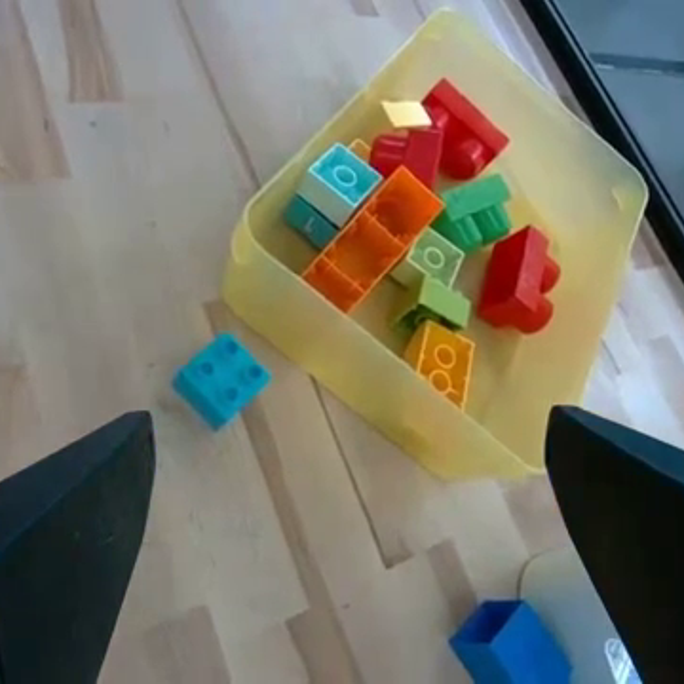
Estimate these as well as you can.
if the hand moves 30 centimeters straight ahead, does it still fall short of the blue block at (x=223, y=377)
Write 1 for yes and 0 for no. 0
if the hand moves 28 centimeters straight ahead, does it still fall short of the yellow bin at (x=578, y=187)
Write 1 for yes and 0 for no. 1
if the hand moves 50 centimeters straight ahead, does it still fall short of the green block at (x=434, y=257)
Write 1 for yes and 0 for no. 0
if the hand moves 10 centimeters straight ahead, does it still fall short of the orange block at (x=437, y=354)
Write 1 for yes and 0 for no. 1
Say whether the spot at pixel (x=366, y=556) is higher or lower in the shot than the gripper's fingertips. lower
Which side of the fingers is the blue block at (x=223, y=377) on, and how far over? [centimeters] 4.9 centimeters left
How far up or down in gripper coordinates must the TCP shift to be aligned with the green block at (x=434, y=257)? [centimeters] 2.8 centimeters down
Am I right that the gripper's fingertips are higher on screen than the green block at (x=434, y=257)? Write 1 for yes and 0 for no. 0
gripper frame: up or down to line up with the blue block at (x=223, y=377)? down
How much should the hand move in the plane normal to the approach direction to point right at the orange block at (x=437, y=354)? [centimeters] 6.1 centimeters right and 7.2 centimeters down
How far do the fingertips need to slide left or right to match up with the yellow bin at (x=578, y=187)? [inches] 7.1 inches right
